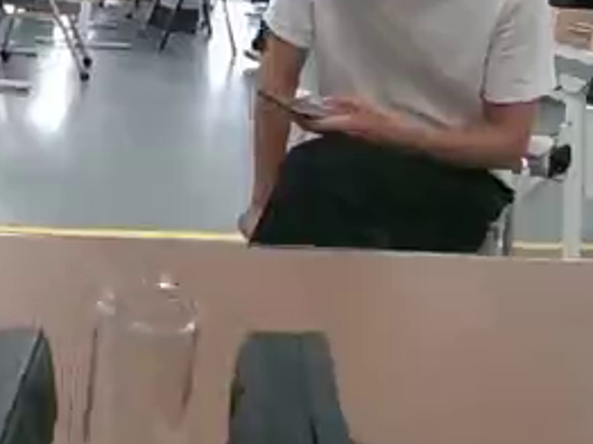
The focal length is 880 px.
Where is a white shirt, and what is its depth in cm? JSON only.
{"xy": [456, 37], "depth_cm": 142.0}
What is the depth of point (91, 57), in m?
5.432
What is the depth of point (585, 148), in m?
2.415
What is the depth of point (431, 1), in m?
1.409
